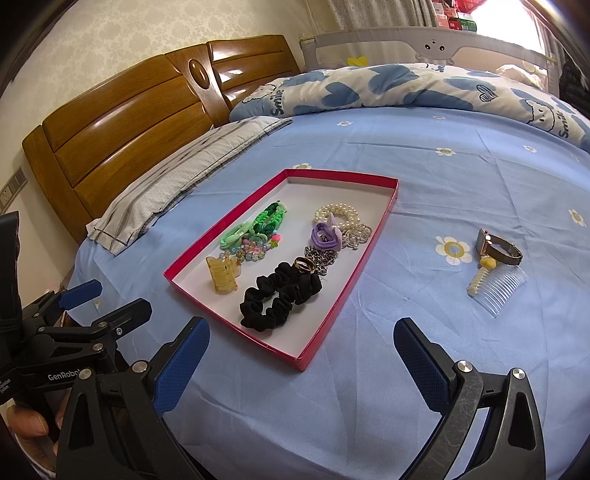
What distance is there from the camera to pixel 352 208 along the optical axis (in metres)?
0.297

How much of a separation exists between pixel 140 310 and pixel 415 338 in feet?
0.567

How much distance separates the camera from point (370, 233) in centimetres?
26.2

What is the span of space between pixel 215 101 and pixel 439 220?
3.770ft

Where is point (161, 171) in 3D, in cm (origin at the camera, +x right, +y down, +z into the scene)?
(-44.9, -26.4, 60.1)

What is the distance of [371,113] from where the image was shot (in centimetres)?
66.0

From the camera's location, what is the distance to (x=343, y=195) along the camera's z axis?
0.343 m

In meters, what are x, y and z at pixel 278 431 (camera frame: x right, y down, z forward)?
(-0.016, 0.130, 0.129)

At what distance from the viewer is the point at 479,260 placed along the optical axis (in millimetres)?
194

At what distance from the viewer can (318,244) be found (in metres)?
0.244

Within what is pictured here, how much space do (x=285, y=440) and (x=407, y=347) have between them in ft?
0.378

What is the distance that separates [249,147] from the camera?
66.6cm

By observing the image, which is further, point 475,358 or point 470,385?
point 475,358

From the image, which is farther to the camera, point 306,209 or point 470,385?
point 306,209

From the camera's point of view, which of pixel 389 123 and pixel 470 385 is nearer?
pixel 470 385

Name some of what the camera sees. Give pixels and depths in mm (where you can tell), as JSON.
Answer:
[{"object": "purple tie", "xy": [325, 235]}, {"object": "rumpled blue-and-white quilt", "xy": [406, 87], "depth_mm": 609}, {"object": "clear comb", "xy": [496, 290]}, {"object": "black scrunchie", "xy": [280, 295], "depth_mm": 199}, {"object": "wristwatch", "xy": [498, 249]}, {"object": "shallow red tray", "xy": [221, 223], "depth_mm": 316}]

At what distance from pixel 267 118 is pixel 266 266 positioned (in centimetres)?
71.1

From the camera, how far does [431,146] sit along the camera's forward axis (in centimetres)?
40.3
